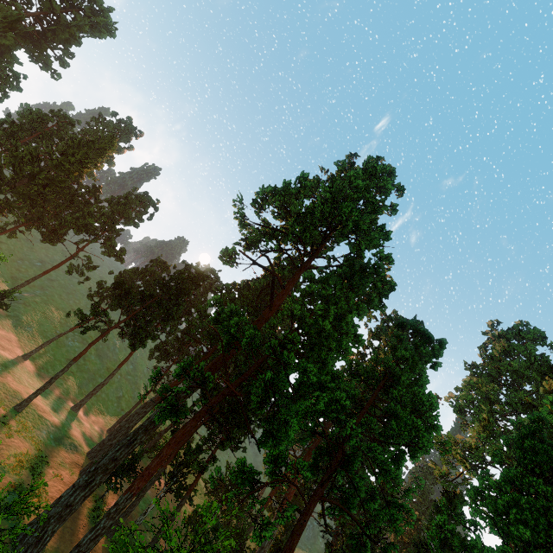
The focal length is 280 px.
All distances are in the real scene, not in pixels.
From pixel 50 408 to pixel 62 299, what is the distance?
39.3 metres

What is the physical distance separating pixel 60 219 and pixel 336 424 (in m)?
50.6

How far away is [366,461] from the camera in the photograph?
3262 centimetres

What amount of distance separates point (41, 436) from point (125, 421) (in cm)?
841

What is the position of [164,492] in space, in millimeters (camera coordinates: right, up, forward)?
(-12096, -23305, 29891)

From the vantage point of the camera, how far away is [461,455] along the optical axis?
126 feet

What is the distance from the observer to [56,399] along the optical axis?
37781mm

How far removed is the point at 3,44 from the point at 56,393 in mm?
69895

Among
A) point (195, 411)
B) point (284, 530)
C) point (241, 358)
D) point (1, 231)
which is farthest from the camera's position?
point (1, 231)

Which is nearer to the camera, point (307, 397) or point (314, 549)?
point (307, 397)

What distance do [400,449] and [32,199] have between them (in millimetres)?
59815

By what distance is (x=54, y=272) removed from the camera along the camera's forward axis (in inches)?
2753

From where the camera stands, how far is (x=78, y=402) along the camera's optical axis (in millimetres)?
43406

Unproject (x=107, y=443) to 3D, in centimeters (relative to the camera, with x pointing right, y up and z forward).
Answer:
(-1850, -1831, 3028)

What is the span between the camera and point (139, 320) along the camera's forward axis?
36125 millimetres

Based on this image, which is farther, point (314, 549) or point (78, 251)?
point (314, 549)

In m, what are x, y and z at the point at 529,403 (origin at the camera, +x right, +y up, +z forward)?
(35.02, -17.54, 38.31)

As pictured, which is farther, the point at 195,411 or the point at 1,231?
the point at 1,231

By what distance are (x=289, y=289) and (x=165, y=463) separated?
21512 mm

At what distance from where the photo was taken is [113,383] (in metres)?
56.5

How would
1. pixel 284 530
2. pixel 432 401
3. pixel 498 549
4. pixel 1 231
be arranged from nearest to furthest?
1. pixel 498 549
2. pixel 432 401
3. pixel 284 530
4. pixel 1 231

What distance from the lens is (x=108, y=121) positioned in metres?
61.8

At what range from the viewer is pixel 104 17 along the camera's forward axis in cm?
6800
